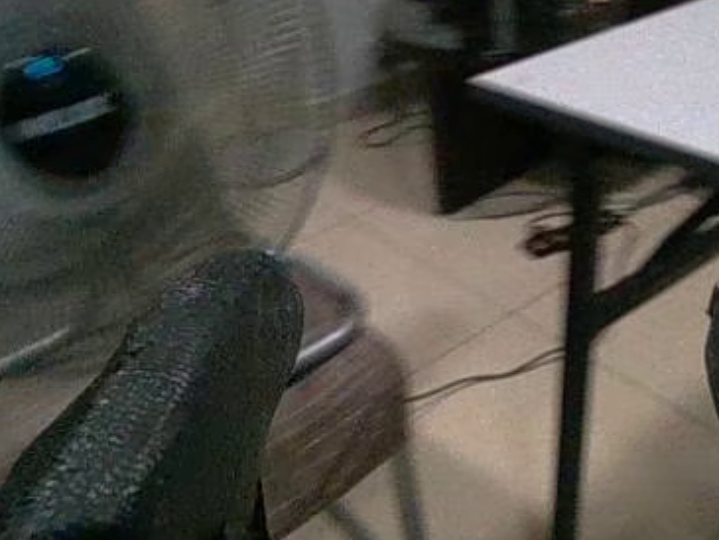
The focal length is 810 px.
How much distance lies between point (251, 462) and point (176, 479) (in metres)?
0.021

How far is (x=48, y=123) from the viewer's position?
55.0 centimetres

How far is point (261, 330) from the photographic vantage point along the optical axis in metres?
0.090

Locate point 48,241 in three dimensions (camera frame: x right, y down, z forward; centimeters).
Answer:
(-22.3, -2.1, 59.7)

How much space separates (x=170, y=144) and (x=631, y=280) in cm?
41.2

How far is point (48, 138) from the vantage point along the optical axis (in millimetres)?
555

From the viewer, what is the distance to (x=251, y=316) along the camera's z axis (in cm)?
8.6

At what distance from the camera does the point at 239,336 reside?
82mm

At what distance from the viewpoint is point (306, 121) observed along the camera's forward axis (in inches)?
25.64

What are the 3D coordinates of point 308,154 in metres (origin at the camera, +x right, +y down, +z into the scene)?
(-0.042, -0.096, 0.667)

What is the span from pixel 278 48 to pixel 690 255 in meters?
0.421

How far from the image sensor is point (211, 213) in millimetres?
652

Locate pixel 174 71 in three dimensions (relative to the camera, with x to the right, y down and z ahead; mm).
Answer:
(-131, -141, 577)

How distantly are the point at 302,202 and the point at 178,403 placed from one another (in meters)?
0.626

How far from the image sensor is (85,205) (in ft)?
1.951

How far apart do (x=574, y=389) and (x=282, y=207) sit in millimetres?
302

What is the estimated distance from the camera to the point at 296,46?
24.51 inches

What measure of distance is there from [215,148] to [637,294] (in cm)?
39.0
